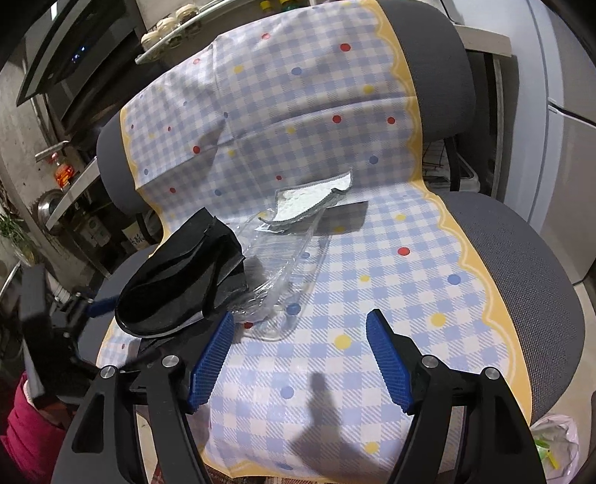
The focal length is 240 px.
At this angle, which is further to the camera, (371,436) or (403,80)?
(403,80)

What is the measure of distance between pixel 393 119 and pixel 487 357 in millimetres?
327

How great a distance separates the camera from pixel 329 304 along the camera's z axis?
8.99 inches

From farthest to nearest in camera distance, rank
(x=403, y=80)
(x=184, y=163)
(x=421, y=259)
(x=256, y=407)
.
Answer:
(x=184, y=163), (x=403, y=80), (x=421, y=259), (x=256, y=407)

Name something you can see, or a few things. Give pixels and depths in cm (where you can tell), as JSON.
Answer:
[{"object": "blue-and-white checked cloth", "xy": [392, 285], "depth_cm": 22.5}, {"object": "pale plastic bag", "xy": [555, 448]}, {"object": "torn silver wrapper", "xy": [315, 201]}, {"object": "grey office chair", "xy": [525, 239]}, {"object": "clear plastic tray", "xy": [285, 269]}, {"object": "black bag", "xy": [174, 288], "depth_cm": 22.8}]

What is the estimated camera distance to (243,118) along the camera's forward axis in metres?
0.33

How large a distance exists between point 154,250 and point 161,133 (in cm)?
26.6

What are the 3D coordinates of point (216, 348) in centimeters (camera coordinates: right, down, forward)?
(-3.4, 4.4, 8.8)

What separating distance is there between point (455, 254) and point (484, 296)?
66mm

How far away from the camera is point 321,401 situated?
155 mm

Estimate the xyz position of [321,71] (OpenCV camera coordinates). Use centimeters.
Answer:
(3.4, -25.2, 27.9)

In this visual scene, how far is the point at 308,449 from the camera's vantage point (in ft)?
0.42

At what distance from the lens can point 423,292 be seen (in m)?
0.20

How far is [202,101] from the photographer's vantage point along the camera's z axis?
328 millimetres

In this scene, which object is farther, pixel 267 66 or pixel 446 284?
pixel 267 66

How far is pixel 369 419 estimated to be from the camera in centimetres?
13.3

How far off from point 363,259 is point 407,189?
7.13 inches

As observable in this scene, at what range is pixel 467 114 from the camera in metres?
0.26
